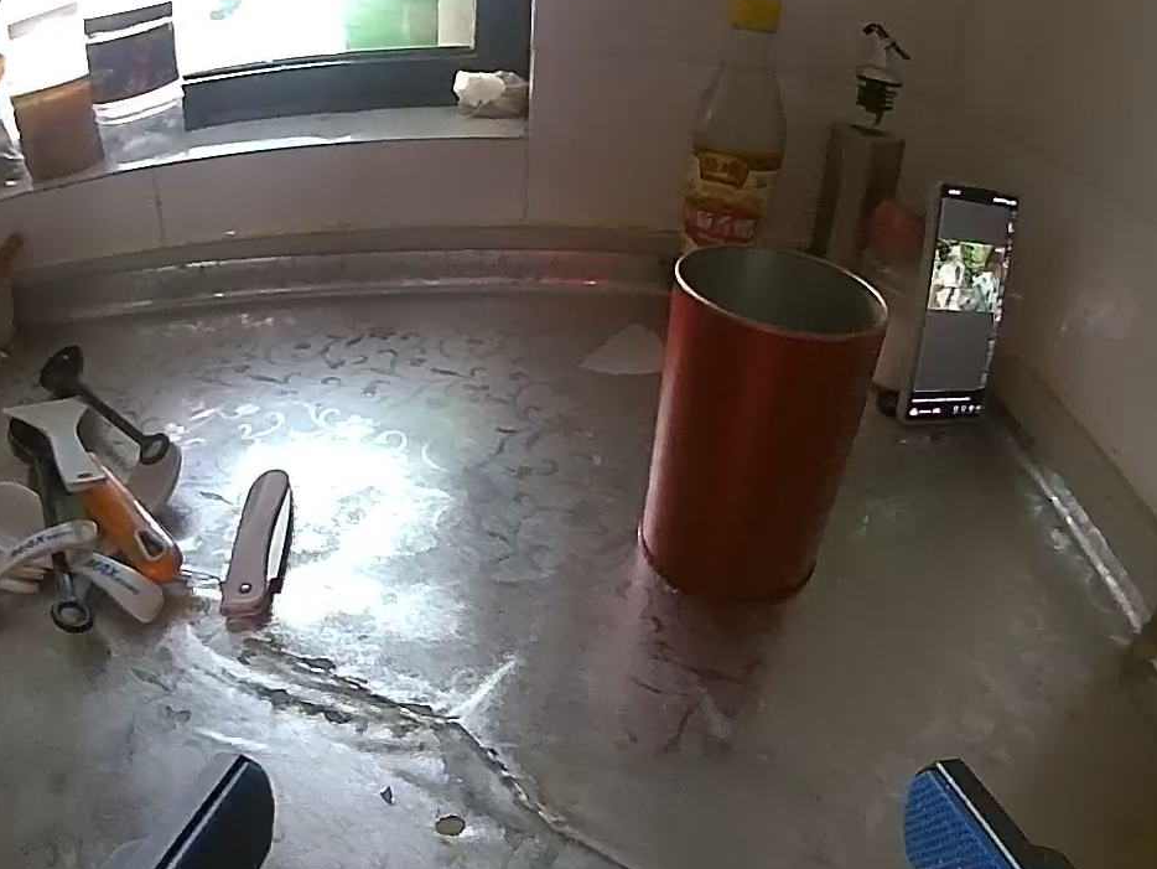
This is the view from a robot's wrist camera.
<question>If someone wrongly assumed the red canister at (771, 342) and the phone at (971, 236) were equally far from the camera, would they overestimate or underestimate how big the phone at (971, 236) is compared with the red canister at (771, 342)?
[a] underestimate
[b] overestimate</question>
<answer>[a]</answer>
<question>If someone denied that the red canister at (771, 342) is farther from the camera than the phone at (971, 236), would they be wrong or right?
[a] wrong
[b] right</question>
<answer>[b]</answer>
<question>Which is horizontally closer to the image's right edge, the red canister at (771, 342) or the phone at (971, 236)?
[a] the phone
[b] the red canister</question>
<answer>[a]</answer>
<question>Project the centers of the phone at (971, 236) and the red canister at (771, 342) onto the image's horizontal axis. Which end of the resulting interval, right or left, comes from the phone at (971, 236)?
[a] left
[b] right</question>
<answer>[b]</answer>
